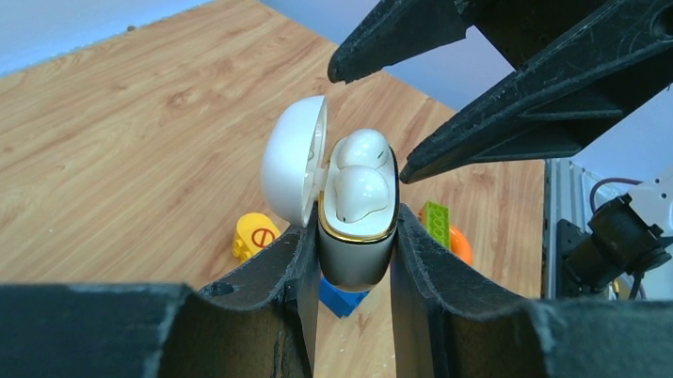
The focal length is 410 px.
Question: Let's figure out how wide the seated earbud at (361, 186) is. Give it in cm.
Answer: approx. 1.4 centimeters

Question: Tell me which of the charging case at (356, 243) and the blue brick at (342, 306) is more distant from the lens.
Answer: the blue brick

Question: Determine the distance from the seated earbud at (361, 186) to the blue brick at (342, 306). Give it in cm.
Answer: approx. 32.6 centimeters

